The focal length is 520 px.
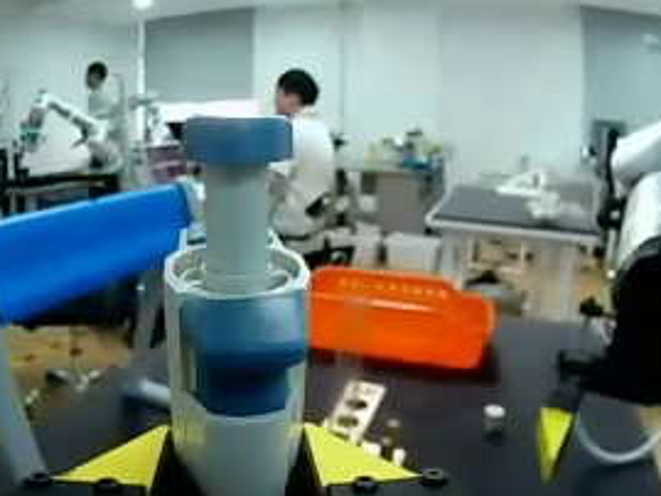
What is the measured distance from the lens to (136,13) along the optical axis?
18.618ft

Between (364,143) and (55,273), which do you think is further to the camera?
(364,143)

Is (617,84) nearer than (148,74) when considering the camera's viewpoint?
Yes

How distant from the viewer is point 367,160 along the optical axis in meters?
4.433

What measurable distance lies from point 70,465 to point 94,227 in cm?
25.4

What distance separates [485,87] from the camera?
5169 millimetres

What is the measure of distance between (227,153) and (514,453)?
56.0 cm

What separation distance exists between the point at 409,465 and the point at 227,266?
0.493 m

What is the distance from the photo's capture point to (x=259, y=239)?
0.244 ft

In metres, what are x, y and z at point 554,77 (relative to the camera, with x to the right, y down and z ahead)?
(2.419, -1.738, 4.953)

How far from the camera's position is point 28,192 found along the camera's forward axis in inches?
58.46

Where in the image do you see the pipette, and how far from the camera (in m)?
(239, 433), 0.073 m

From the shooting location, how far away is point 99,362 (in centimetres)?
222.8

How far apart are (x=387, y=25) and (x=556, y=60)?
1.871 meters

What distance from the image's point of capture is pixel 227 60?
5.914 meters

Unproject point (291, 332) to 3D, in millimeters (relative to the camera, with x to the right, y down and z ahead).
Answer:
(-5, 12, 73)

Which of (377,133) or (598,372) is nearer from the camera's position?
(598,372)

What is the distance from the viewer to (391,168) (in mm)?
4237
